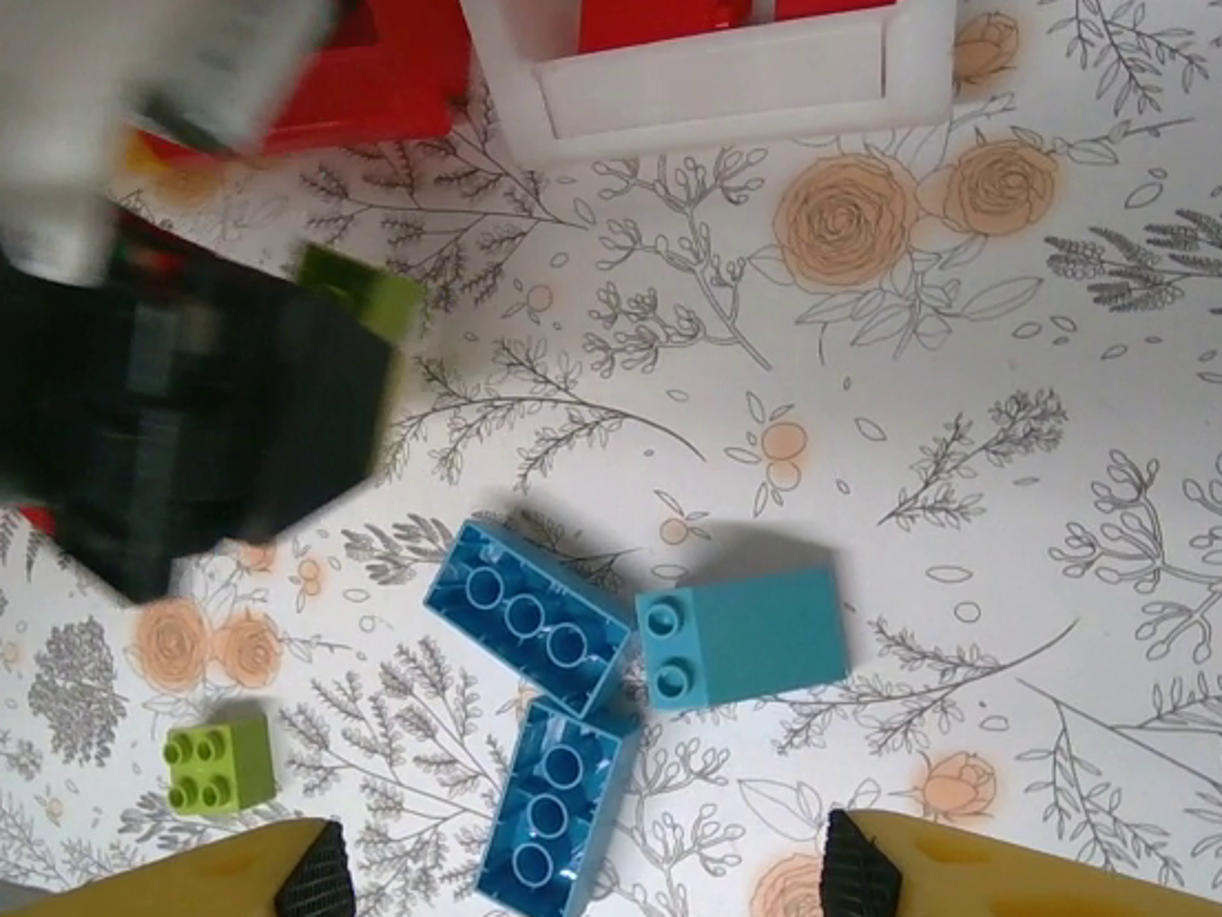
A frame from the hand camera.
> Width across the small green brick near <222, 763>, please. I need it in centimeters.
About 3.6 cm.
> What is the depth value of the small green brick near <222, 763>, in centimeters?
About 31.0 cm.
